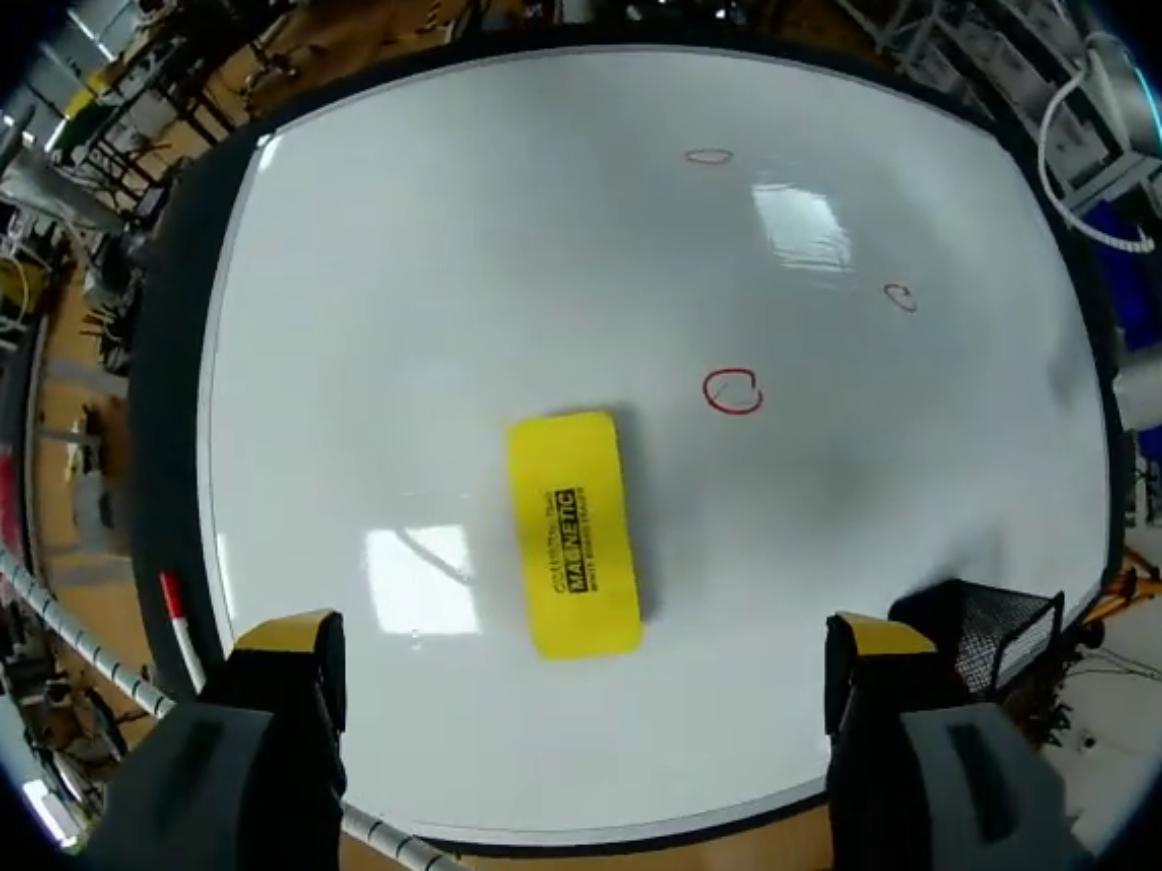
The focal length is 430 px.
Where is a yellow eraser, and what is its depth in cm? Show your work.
Location: (563, 457)
Endpoints: (520, 543), (627, 529)
Span in pixels = sqrt((627 - 520)^2 + (543 - 529)^2) = 108 px
Actual span: about 4.6 cm
Depth = focal length * actual span / span in pixels = 430 * 4.6 / 108 = 18.3 cm
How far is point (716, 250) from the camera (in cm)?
22.4
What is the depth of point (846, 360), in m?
0.215
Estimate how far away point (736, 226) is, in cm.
22.6
